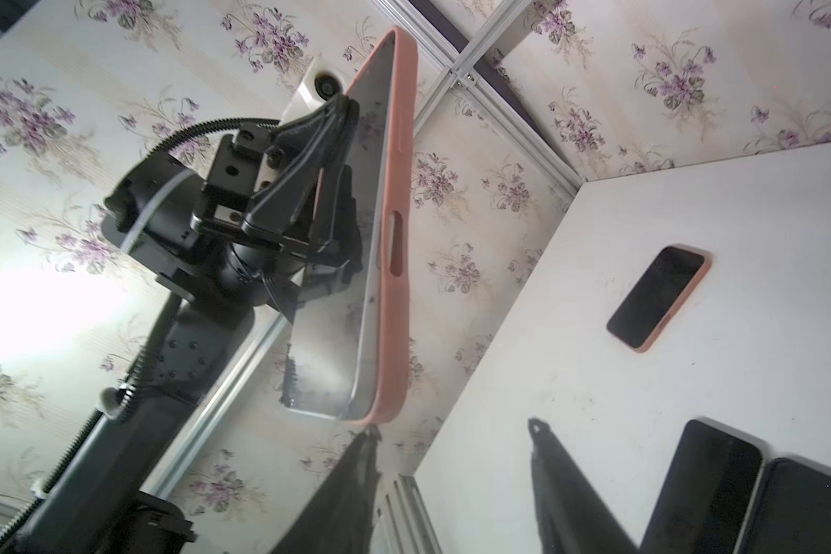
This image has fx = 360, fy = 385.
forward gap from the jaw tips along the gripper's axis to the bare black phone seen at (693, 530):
120 mm
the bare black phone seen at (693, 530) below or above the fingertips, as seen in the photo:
below
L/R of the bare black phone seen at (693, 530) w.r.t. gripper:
right
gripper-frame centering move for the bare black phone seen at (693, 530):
right 223 mm and down 272 mm
